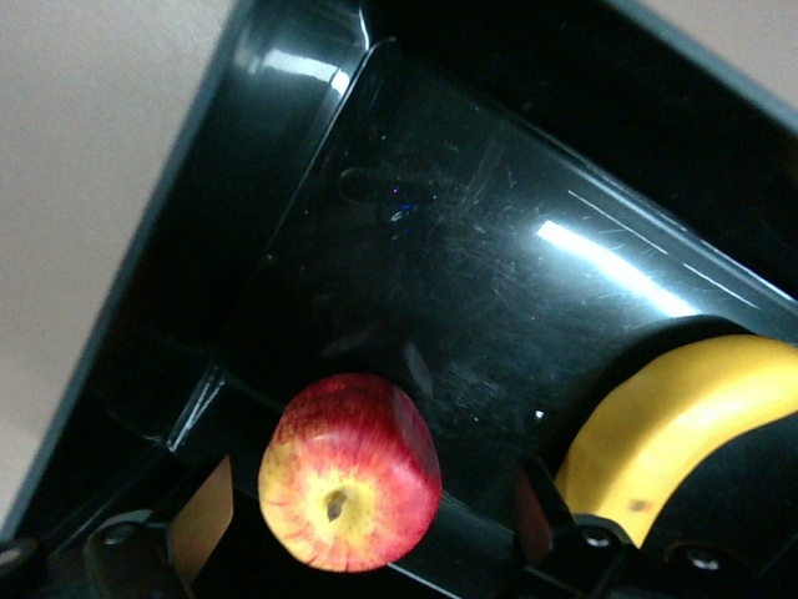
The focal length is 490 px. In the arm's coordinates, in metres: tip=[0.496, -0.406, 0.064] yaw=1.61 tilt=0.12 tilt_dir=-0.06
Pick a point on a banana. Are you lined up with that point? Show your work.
Banana: at (673, 431)
Where the gripper would land: (373, 481)
Error right in the image ~ 0.117 m
Error up in the image ~ 0.004 m
Image right, in the arm's axes = (cos(yaw), sin(yaw)) = (cos(1.61), sin(1.61)) = (-0.039, 0.999)
Image up, in the arm's axes = (-sin(yaw), cos(yaw)) = (-0.999, -0.039)
Move = error right * image right + error up * image up = 0.117 * (-0.039, 0.999) + 0.004 * (-0.999, -0.039) = (-0.009, 0.117) m
Target = tip + move = (0.496, -0.406) + (-0.009, 0.117) = (0.487, -0.289) m
Distance to move = sqrt((-0.009)**2 + 0.117**2) = 0.117 m
Lined up (within 0.02 m)? 0.117 >= 0.02, so no
